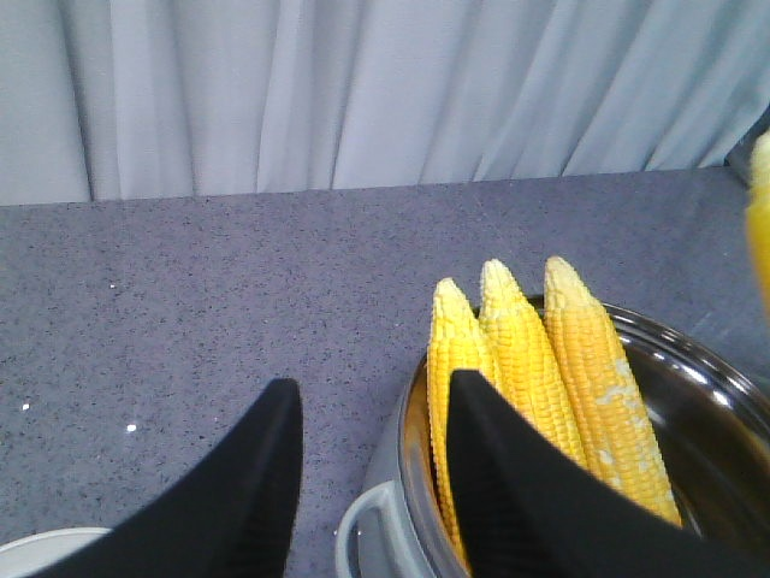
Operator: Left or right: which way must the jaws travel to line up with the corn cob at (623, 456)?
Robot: Right
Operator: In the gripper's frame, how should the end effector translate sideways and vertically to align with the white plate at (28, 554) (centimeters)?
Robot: Left by 18.5 cm; down by 19.7 cm
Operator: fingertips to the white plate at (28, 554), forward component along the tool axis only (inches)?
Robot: 5.9 in
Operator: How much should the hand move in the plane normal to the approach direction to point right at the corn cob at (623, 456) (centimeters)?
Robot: Right by 14.2 cm; down by 14.9 cm
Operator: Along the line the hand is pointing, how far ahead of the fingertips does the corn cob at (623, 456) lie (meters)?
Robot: 0.166 m
